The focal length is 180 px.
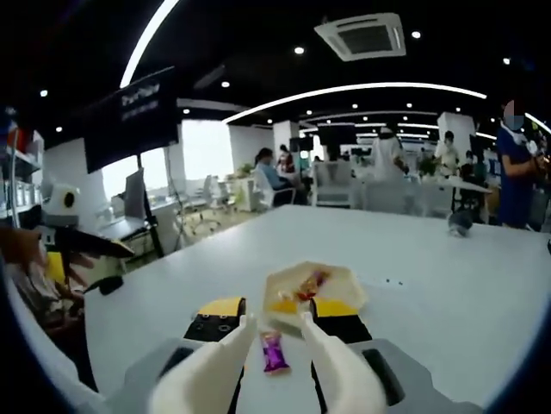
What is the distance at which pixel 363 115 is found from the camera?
5022 millimetres

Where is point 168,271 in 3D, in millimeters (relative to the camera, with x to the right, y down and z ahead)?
(-351, 183, 484)

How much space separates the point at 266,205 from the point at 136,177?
6.359 feet

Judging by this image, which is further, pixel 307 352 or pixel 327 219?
pixel 327 219

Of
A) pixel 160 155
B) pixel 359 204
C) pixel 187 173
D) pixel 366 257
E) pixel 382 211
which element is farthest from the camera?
pixel 187 173

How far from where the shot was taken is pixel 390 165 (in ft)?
5.593

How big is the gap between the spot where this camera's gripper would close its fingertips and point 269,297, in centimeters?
23.9

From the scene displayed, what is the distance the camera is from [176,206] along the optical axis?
77.17 inches

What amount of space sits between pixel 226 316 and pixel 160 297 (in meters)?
0.431

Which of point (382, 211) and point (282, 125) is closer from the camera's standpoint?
point (382, 211)

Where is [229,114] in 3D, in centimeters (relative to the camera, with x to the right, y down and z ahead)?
(-155.6, -313.8, 501.8)

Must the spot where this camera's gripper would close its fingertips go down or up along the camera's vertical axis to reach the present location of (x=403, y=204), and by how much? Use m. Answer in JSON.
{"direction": "up", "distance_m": 0.105}

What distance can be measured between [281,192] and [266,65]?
2427 millimetres

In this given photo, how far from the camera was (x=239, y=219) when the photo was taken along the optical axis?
11.813 feet

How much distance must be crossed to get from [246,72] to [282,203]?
2683 millimetres

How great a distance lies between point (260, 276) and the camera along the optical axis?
45.3 cm

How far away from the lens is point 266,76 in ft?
9.606

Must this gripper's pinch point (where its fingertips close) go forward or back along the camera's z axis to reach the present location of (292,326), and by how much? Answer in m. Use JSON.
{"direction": "forward", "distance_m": 0.157}

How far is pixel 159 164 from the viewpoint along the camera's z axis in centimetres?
381.0

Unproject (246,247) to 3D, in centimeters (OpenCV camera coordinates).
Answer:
(-11.3, 12.1, 63.0)

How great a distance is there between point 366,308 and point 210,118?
584.8 cm

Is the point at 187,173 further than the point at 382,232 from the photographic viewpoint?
Yes

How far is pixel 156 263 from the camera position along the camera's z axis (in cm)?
53.2

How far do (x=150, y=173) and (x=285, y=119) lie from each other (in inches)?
183.61

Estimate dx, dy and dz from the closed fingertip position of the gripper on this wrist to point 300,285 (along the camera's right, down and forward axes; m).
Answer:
(0.038, 0.105, 0.255)

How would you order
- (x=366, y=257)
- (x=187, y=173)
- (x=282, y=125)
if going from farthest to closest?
(x=282, y=125) > (x=187, y=173) > (x=366, y=257)

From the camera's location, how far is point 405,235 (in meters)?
0.566
